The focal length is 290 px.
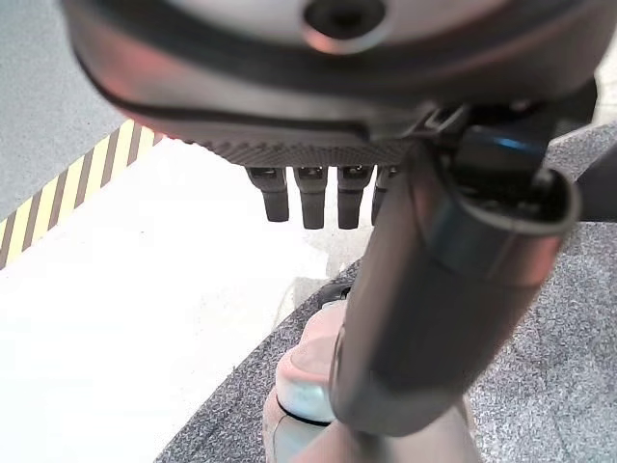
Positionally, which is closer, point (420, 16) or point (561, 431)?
point (420, 16)

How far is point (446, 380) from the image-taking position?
0.07 metres

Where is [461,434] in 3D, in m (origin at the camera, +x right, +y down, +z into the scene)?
(0.055, 0.077, 0.115)

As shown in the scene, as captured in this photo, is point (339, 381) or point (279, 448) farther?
point (279, 448)

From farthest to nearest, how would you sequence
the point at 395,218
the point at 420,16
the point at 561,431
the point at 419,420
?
the point at 561,431
the point at 419,420
the point at 395,218
the point at 420,16

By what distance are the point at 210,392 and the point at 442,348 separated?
491 mm

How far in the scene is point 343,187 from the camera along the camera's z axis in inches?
6.43

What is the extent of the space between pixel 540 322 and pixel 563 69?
534 mm

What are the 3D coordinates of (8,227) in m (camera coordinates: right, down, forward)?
(-0.583, -0.029, 0.520)

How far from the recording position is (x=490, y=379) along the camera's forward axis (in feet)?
1.47

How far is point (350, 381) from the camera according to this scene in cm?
9.0

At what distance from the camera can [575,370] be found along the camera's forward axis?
44.8 cm

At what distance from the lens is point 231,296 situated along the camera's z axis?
48.3cm

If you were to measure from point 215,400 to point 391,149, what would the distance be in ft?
1.67

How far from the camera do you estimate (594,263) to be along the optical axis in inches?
18.60

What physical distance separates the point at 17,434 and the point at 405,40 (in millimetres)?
735

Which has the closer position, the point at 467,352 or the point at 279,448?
the point at 467,352

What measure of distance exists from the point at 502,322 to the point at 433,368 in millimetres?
20

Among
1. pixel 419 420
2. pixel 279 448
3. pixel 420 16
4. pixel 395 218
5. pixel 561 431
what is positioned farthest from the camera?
pixel 561 431

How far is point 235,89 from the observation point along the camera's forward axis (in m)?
0.05

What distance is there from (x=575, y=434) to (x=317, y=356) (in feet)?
1.72

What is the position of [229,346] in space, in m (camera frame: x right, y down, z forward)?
(-0.153, 0.169, 0.469)

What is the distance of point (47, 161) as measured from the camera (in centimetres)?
54.4
